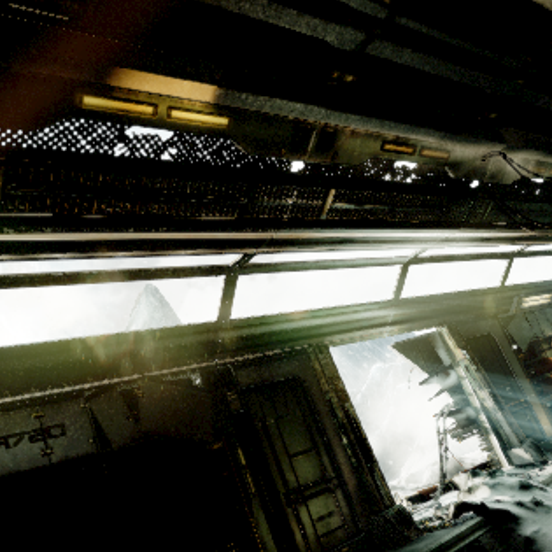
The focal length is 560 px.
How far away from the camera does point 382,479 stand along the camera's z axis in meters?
7.56

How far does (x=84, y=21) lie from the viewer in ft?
10.6

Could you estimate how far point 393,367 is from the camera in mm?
28610

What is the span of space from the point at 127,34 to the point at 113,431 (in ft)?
12.6

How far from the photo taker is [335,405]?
25.4ft

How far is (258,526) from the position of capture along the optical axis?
620cm

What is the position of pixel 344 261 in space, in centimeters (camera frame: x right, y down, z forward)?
(86, -16, 800)

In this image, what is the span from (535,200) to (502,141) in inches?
83.8

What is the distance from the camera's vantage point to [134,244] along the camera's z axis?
4.97m

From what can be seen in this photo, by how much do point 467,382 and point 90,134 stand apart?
8485 millimetres

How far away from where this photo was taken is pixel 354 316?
866 centimetres

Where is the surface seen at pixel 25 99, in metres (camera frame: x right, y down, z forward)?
(-1.69, -1.18, 3.60)

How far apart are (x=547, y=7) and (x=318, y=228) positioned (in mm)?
2717

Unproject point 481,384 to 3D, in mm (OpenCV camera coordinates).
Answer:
(3405, 1914, 10299)

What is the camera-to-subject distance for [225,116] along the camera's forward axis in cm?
483

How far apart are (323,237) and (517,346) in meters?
7.09

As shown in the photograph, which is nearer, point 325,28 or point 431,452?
point 325,28

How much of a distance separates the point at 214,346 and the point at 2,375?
8.55ft

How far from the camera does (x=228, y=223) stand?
213 inches
